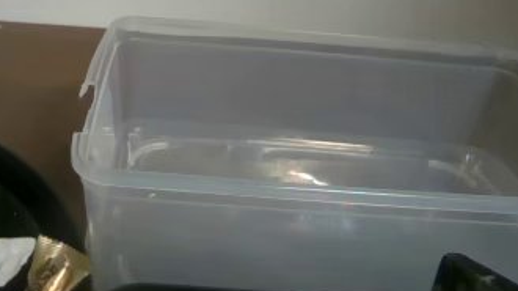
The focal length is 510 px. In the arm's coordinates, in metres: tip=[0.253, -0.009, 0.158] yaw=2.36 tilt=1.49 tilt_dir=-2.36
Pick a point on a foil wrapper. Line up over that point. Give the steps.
Foil wrapper: at (62, 266)
Going straight down, the gripper lands: below the picture
Offset right in the picture ≈ -0.051 m
Offset up in the picture ≈ 0.108 m
Picture right, in the arm's axes = (cos(yaw), sin(yaw)) = (cos(2.36), sin(2.36)) = (-0.710, 0.704)
Picture up, in the arm's axes = (-sin(yaw), cos(yaw)) = (-0.704, -0.710)
Move = offset right × picture right + offset up × picture up = -0.051 × (-0.710, 0.704) + 0.108 × (-0.704, -0.710) = (-0.040, -0.113) m
Target = tip + move = (0.253, -0.009) + (-0.040, -0.113) = (0.213, -0.122) m
Length of the move = √((-0.040)² + (-0.113)²) = 0.120 m
Lined up before the move (within 0.02 m)? 0.120 ≥ 0.02, so no
